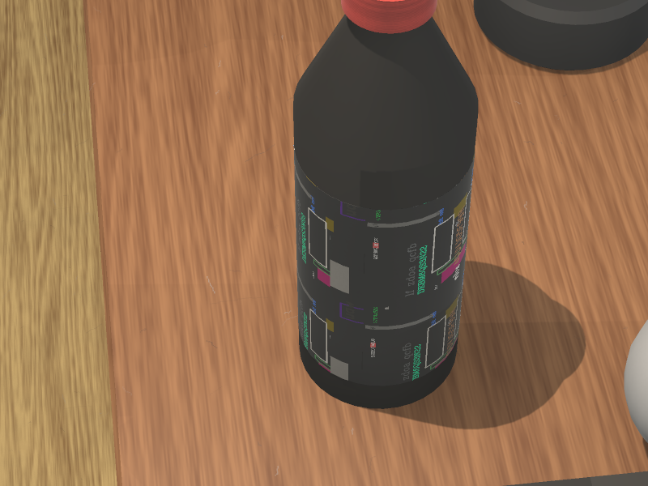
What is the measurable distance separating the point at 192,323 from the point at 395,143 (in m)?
0.164

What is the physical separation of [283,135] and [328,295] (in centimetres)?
15.1

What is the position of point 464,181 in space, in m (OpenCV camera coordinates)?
(0.047, -0.021, 0.582)

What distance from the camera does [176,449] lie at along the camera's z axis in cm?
64.5

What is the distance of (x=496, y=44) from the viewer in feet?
2.555

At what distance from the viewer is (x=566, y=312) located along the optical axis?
0.686 m

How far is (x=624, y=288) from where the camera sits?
27.32 inches

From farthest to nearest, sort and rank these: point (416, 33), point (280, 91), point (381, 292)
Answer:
point (280, 91), point (381, 292), point (416, 33)

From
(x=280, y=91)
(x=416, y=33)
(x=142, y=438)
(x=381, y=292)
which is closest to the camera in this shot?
(x=416, y=33)

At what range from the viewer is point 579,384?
2.177 feet

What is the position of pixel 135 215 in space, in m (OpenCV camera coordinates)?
(-0.078, -0.012, 0.720)

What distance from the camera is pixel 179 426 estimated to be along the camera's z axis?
65.2 cm

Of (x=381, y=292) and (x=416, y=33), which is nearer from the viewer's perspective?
(x=416, y=33)

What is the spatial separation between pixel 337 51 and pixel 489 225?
0.186 meters

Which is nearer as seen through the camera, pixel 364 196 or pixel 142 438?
pixel 364 196

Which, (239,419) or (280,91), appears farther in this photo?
(280,91)

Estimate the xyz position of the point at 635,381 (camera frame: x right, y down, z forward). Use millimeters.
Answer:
(110, 49, 611)

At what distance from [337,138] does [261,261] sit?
0.156 meters

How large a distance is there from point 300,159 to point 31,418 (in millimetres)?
1219

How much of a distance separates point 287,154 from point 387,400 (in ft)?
0.453

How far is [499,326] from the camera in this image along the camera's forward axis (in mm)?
682

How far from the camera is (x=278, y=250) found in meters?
0.708

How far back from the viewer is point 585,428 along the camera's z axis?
0.651 metres
